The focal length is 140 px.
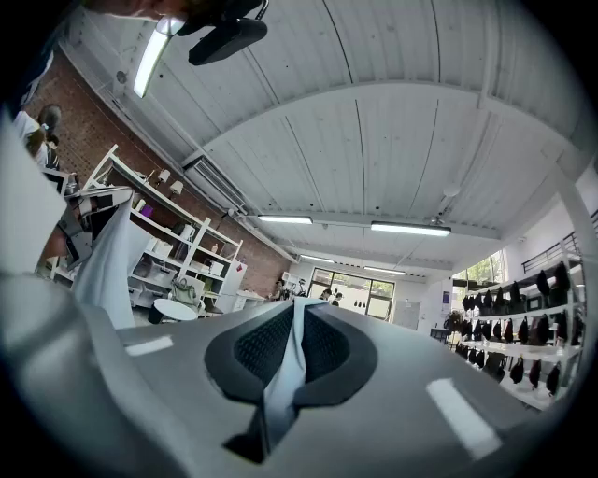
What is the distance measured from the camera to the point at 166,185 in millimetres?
2235

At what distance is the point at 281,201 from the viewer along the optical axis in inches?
113.22

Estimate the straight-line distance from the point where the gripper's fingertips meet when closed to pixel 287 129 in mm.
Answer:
1828

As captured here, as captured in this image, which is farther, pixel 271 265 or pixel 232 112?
pixel 271 265

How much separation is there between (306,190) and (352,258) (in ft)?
8.821

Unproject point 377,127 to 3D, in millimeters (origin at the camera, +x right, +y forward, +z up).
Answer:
(792, 1080, 1040)

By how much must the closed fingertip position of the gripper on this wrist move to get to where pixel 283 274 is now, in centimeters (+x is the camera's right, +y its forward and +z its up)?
(-54.5, 622.6, -177.5)

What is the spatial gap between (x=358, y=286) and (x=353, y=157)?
18.489 feet

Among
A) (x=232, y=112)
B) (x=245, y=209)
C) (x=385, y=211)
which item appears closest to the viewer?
(x=232, y=112)

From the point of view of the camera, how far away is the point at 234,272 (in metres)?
3.286

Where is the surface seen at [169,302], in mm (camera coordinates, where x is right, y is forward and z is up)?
(-1514, 1275, -820)

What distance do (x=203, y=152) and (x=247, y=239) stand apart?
298.6 cm

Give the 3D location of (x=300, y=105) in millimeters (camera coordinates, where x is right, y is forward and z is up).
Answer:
(41, 976, 1101)

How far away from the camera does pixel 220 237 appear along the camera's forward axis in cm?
310.5

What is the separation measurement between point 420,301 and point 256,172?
6821mm

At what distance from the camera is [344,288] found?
231.77 inches

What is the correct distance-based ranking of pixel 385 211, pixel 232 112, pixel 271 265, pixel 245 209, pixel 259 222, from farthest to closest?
pixel 271 265 → pixel 259 222 → pixel 245 209 → pixel 385 211 → pixel 232 112

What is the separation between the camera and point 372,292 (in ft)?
17.437

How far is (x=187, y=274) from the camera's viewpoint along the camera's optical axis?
8.206 feet

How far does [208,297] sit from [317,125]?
139.91 inches

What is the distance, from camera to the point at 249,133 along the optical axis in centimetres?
160.0

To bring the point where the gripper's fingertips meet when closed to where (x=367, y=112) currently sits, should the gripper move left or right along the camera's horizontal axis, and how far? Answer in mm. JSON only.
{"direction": "right", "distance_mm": 673}

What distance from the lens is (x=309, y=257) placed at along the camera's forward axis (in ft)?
17.044

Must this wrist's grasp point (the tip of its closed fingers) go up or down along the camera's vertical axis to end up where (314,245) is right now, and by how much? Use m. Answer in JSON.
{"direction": "down", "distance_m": 0.317}

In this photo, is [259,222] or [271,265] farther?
[271,265]

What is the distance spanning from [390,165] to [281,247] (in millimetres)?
4973

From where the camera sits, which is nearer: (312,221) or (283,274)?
(312,221)
